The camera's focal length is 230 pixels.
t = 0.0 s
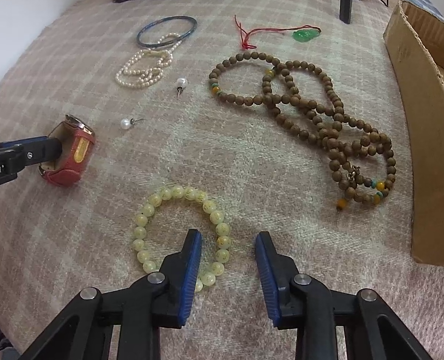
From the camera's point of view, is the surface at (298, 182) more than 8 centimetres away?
Yes
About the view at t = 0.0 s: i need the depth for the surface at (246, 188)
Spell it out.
Thirteen centimetres
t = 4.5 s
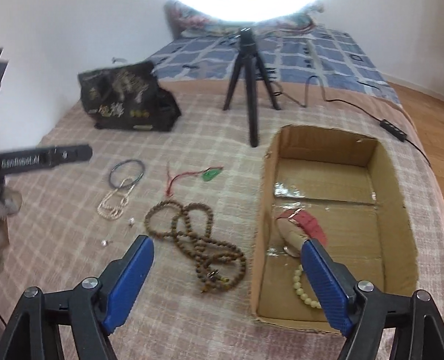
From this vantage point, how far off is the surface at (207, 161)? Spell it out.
Thirty-seven centimetres
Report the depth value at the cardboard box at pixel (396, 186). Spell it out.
Twenty-three centimetres
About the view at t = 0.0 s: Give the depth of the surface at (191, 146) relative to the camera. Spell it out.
Fifteen centimetres
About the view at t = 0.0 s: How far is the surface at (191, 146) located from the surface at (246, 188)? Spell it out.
Five centimetres
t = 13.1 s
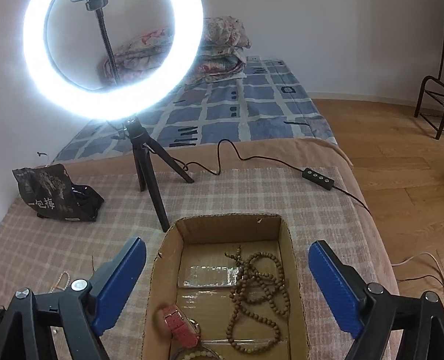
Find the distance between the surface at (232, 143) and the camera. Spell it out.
Fifty-eight centimetres
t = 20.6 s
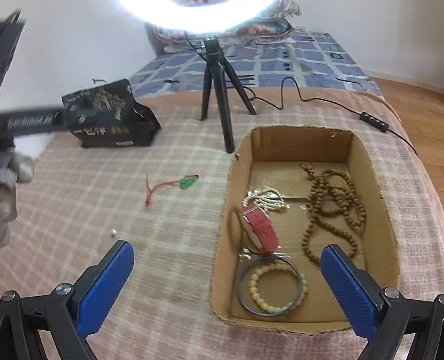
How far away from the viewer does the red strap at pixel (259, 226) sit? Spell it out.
Twenty-two centimetres
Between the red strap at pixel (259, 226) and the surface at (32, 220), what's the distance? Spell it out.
Forty-six centimetres
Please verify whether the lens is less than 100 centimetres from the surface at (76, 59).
Yes
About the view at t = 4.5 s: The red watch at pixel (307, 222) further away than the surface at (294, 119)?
No
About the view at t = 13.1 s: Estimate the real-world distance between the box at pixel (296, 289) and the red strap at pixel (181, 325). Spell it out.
Fourteen centimetres
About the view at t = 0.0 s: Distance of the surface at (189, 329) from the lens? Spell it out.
Eleven centimetres
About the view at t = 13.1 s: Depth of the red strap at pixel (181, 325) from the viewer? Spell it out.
Twenty-one centimetres
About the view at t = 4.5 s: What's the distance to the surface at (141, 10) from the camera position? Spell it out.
Seventy-six centimetres
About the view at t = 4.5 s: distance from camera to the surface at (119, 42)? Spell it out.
Seventy-two centimetres
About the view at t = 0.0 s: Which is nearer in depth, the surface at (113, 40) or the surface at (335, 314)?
The surface at (335, 314)
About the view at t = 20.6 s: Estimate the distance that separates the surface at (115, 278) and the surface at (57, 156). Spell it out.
Sixty centimetres
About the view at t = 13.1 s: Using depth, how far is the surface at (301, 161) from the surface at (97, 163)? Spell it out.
Fifty-six centimetres
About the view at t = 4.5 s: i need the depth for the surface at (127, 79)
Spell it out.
Thirty-eight centimetres
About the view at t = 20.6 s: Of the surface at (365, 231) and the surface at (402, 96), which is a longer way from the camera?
The surface at (402, 96)
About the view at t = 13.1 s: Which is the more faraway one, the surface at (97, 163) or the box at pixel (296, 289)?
The surface at (97, 163)
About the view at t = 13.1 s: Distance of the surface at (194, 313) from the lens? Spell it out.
Twenty-seven centimetres
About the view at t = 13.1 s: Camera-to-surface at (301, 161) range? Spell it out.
Forty-nine centimetres
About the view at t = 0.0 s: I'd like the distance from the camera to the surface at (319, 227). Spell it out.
Twelve centimetres
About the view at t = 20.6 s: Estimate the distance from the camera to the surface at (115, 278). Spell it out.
Nine centimetres
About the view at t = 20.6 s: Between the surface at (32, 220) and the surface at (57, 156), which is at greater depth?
The surface at (57, 156)
